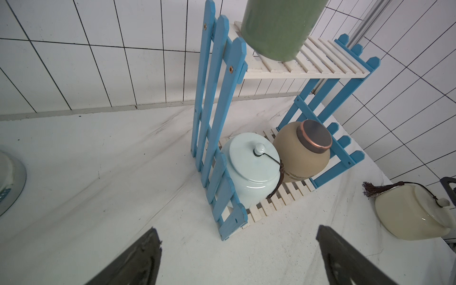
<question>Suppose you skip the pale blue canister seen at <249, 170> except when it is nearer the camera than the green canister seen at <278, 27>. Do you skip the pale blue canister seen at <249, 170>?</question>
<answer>yes</answer>
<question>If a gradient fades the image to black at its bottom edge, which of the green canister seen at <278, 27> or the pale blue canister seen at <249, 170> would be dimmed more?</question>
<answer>the pale blue canister</answer>
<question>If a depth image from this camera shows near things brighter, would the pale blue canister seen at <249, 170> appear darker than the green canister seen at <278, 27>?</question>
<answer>yes</answer>
